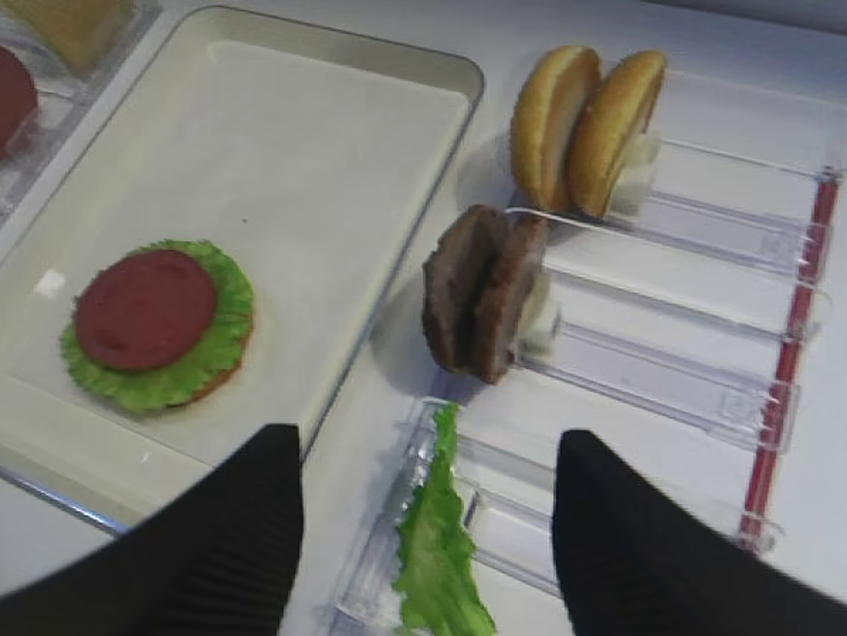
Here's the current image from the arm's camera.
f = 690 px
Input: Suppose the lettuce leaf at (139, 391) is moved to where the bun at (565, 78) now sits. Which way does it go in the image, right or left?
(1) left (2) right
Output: 2
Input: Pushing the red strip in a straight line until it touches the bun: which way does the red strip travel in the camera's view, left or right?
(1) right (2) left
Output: 2
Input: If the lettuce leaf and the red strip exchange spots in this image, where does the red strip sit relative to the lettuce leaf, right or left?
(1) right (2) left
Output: 2
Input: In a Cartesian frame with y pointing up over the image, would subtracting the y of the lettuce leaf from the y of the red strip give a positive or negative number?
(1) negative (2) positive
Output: 2
